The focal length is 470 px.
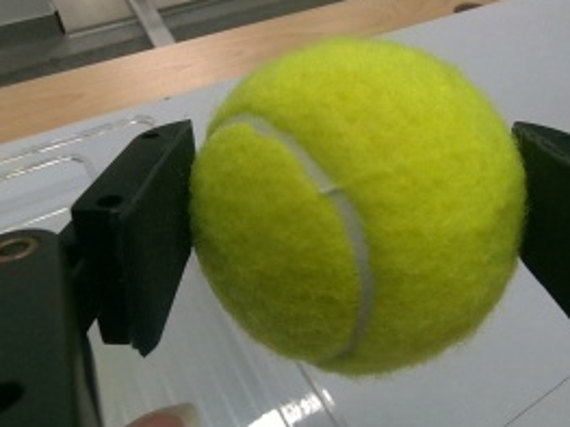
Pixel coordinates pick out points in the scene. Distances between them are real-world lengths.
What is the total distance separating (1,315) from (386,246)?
0.06 meters

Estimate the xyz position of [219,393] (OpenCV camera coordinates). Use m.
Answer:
(-0.029, 0.081, 0.219)

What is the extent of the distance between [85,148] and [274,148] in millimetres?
279

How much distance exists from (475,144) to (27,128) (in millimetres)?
375

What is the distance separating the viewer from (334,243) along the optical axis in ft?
0.26

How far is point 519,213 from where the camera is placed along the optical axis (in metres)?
0.09

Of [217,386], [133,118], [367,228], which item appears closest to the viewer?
[367,228]

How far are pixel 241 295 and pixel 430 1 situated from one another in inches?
20.37

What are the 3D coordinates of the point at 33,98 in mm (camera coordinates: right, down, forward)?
(-206, -95, 397)

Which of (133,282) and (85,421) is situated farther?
(133,282)

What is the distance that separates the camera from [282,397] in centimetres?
21.8

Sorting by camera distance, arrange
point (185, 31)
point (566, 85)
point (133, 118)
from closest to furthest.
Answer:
1. point (133, 118)
2. point (566, 85)
3. point (185, 31)

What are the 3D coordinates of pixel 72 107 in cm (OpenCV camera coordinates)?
(-17.1, -8.6, 39.0)

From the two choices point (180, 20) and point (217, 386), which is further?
point (180, 20)

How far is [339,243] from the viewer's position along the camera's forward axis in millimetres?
80

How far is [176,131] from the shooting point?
10.4cm

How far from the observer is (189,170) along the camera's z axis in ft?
0.35

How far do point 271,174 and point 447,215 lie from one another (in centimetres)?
3.1

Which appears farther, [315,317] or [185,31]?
[185,31]

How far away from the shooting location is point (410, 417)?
213 mm

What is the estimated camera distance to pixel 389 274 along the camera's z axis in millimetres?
81

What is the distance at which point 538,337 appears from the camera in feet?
0.78

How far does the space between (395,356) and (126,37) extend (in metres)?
1.78
